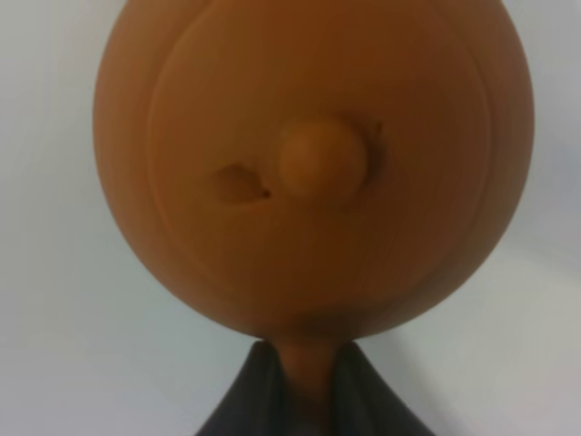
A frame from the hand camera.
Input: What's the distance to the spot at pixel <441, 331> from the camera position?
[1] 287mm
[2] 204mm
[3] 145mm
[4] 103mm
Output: [1] 287mm
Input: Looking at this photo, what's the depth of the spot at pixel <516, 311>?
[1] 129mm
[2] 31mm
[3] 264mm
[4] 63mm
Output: [3] 264mm
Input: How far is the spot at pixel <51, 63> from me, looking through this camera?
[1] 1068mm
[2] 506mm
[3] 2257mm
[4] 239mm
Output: [4] 239mm
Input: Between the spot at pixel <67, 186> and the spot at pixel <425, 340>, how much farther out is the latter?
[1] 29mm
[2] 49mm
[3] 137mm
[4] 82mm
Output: [2] 49mm
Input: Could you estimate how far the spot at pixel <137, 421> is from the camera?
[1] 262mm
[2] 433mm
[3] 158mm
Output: [1] 262mm
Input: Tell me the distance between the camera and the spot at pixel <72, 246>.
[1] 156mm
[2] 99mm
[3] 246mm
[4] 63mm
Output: [3] 246mm
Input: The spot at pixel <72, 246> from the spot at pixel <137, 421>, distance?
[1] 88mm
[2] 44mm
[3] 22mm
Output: [1] 88mm
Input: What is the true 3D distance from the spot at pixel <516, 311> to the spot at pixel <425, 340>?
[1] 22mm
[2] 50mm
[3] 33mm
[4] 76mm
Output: [2] 50mm
